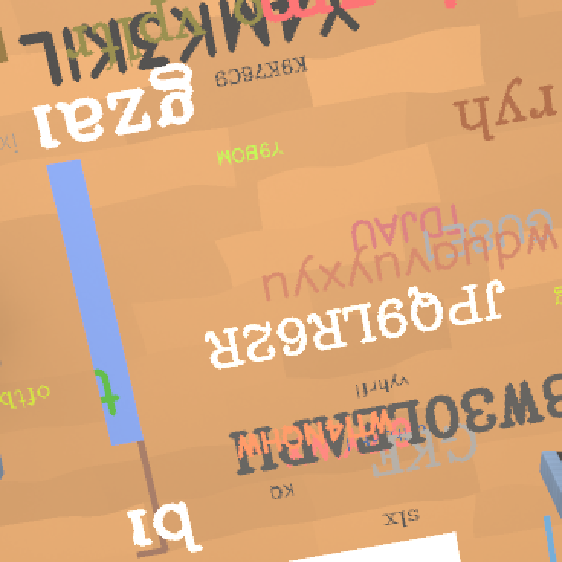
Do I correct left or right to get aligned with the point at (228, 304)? left
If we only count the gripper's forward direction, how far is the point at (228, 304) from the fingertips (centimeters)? 7 cm
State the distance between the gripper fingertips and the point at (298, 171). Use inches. 3 in
